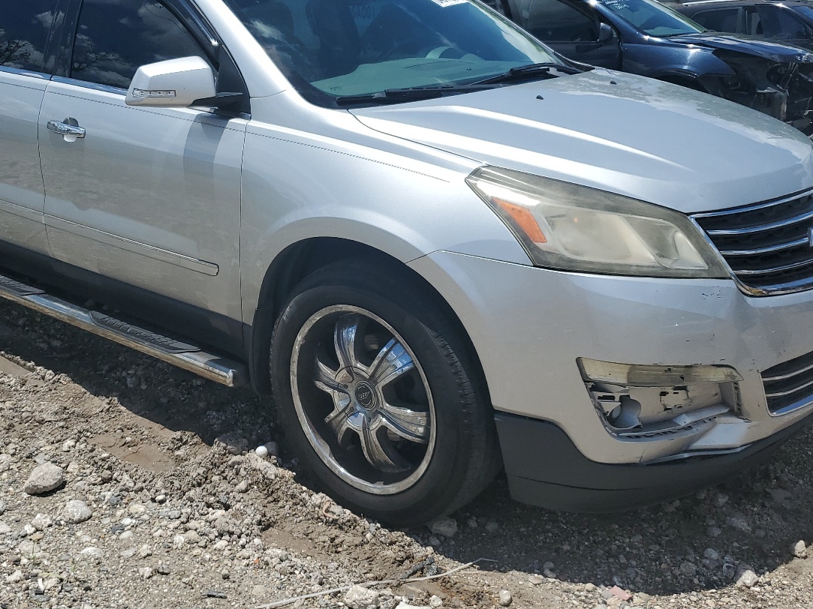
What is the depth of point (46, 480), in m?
3.510
